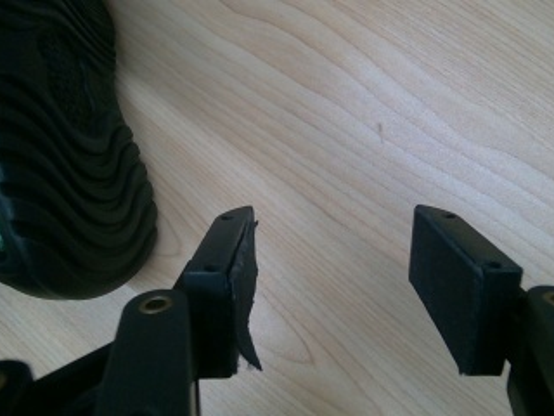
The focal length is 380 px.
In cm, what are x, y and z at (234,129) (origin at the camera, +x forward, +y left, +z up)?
(18.2, 2.0, 3.8)

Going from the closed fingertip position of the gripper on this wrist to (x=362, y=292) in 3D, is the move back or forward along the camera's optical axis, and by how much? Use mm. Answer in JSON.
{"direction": "forward", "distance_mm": 51}

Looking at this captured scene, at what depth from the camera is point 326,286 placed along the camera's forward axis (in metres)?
0.165

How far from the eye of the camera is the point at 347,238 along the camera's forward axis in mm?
167

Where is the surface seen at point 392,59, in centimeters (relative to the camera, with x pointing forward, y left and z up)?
(17.8, -5.6, 7.2)

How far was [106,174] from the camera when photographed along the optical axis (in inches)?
5.85

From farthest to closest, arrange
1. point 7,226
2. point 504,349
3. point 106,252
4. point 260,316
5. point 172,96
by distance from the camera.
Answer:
1. point 172,96
2. point 260,316
3. point 106,252
4. point 7,226
5. point 504,349

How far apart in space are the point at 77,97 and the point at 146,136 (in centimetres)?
4.1

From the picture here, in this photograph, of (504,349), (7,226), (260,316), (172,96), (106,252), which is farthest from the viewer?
(172,96)

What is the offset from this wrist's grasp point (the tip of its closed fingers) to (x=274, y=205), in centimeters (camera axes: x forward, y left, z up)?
(6.2, 1.7, 0.8)

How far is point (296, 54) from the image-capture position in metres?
0.185

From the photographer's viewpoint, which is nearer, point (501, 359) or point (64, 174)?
point (501, 359)

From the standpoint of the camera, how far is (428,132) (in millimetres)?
170

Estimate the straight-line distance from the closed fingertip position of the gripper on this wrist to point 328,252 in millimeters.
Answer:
58

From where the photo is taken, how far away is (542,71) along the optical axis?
168 mm

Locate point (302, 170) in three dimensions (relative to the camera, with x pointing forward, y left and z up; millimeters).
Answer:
(175, -12, 17)

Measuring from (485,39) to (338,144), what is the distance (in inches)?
3.48

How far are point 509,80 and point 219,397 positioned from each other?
0.195 metres

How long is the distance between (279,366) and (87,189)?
10.4cm

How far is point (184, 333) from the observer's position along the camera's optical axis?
0.062m

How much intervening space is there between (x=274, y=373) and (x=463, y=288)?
0.110 meters

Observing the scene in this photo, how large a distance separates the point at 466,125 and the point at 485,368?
127 mm

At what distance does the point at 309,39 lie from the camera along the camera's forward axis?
0.185m

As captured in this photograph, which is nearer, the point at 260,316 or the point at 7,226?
the point at 7,226

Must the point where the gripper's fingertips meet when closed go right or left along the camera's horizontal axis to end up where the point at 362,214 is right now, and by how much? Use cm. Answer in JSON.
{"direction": "right", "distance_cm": 2.2}

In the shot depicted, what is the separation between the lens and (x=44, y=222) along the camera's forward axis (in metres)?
0.117

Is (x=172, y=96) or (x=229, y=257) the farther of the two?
(x=172, y=96)
